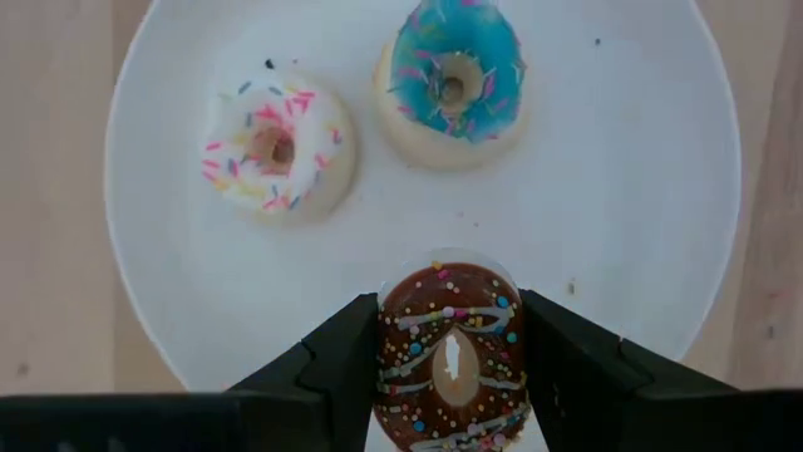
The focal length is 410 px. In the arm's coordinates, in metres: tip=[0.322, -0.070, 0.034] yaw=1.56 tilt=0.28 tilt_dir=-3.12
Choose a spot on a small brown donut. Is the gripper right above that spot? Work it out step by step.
Small brown donut: pixel (453, 305)
Going straight down, the gripper lands at: (442, 301)
Error right in the picture ≈ 0.001 m
Error up in the picture ≈ 0.005 m
Picture right, in the arm's axes = (cos(yaw), sin(yaw)) = (cos(1.56), sin(1.56)) = (0.011, 1.000)
Picture up, in the arm's axes = (-sin(yaw), cos(yaw)) = (-1.000, 0.011)
Move = error right × picture right + error up × picture up = 0.001 × (0.011, 1.000) + 0.005 × (-1.000, 0.011) = (-0.005, 0.001) m
Target = tip + move = (0.322, -0.070) + (-0.005, 0.001) = (0.317, -0.069) m
Length of the move = √((-0.005)² + 0.001²) = 0.005 m
Lined up (within 0.02 m)? 0.005 < 0.02, so yes
